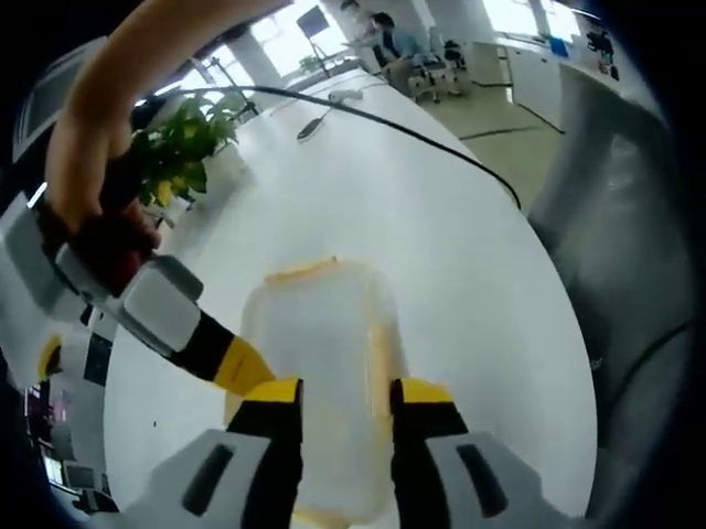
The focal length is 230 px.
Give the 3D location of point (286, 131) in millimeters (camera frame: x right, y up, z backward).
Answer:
(-213, 484, -670)

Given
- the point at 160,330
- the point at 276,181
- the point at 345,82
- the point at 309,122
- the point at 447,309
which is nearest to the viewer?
the point at 160,330

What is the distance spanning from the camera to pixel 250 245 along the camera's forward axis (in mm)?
359

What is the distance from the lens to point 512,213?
20.5 centimetres

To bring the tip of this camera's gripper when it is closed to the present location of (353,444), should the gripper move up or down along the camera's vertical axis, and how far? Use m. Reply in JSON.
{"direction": "down", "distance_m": 0.092}

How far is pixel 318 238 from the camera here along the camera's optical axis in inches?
11.74

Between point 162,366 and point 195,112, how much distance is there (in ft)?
1.818

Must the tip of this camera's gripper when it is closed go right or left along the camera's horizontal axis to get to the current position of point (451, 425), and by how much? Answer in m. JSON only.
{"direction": "right", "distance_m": 0.040}

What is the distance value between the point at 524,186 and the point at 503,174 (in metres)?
0.173

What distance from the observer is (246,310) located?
0.283m

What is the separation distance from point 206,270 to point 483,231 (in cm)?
44.8

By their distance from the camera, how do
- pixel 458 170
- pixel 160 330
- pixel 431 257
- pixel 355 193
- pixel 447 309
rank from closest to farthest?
1. pixel 160 330
2. pixel 447 309
3. pixel 431 257
4. pixel 458 170
5. pixel 355 193

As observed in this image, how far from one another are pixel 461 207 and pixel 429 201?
0.134ft

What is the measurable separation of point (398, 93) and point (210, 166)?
22.39 inches

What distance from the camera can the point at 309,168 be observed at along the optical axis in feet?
1.390

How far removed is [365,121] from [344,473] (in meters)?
0.616

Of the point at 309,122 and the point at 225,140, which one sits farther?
the point at 309,122

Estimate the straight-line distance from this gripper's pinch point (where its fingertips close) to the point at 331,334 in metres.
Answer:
0.096

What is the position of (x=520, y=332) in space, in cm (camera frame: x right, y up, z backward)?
(14.1, -4.9, -14.9)

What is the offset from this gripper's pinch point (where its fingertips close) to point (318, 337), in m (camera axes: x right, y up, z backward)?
(-0.027, -0.013, -0.098)

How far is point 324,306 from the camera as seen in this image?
0.783 feet

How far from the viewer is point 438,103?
2.022m

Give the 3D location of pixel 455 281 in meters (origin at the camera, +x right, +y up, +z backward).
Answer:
(0.097, -0.008, -0.197)

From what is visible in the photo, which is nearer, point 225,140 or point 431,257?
point 431,257

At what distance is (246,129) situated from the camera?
3.773 ft

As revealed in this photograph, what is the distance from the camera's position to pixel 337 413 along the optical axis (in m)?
0.175

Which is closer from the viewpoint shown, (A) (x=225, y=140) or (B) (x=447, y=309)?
(B) (x=447, y=309)
